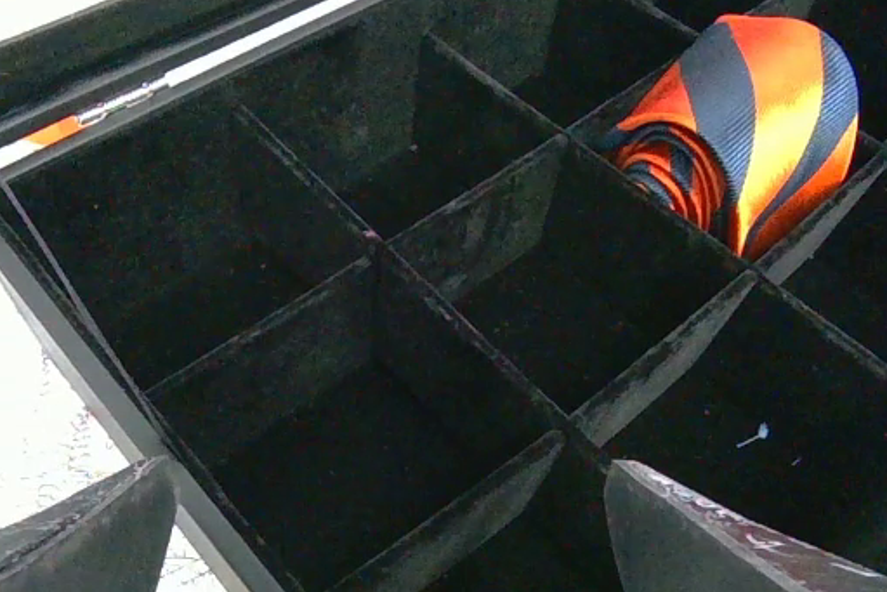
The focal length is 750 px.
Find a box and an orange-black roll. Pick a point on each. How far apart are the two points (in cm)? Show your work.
Box: at (367, 302), depth ~ 23.3 cm
Orange-black roll: at (735, 141), depth ~ 21.9 cm
Difference across the image ~ 11.9 cm
Depth difference = 23.3 - 21.9 = 1.4 cm
Straight-line distance = sqrt(difference across the image**2 + depth difference**2) = sqrt(11.9**2 + 1.4**2) = 12.0 cm
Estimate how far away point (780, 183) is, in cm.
23.3
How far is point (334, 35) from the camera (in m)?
0.255
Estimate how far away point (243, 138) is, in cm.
24.5
